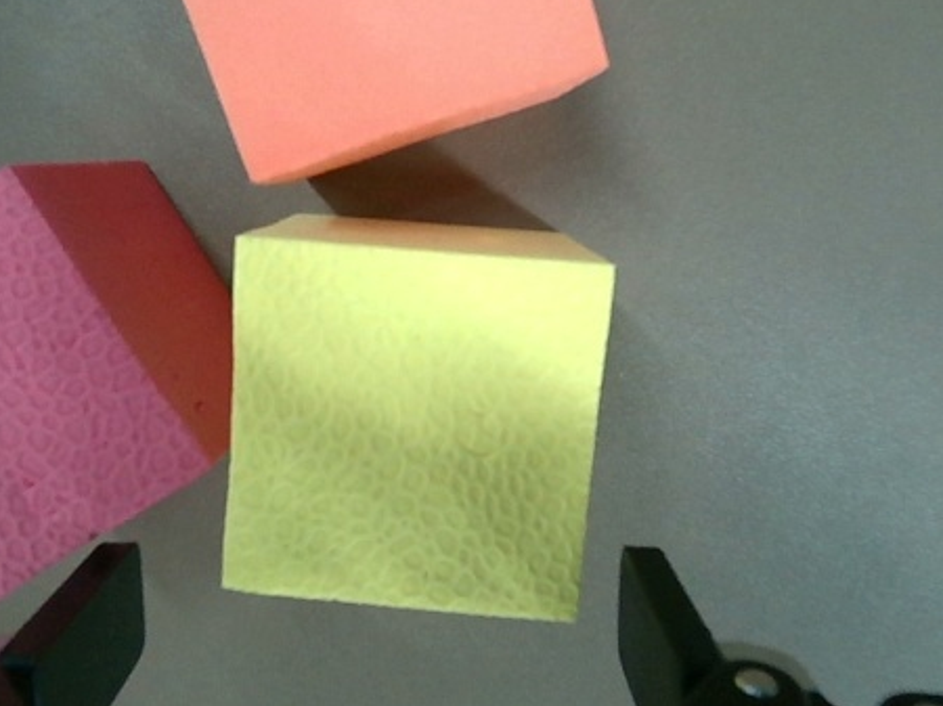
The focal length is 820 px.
Consider two statements: the yellow block at column 418, row 361 is to the right of the pink block at column 9, row 382, and the yellow block at column 418, row 361 is to the left of the pink block at column 9, row 382. Which statement fails, the first claim or the second claim? Answer: the second claim
A person stands in front of the camera, facing it. Which of their hands, right or left, is farther from the pink block at column 9, row 382? Answer: left
